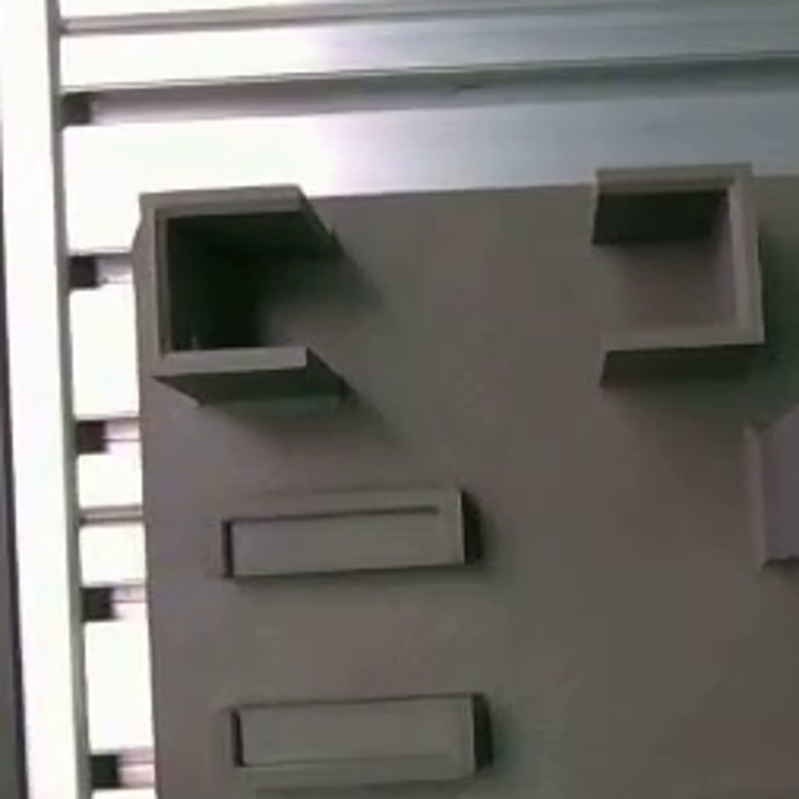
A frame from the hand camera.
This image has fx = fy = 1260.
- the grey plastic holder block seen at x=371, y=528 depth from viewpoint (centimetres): 28
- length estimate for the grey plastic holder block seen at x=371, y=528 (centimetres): 6
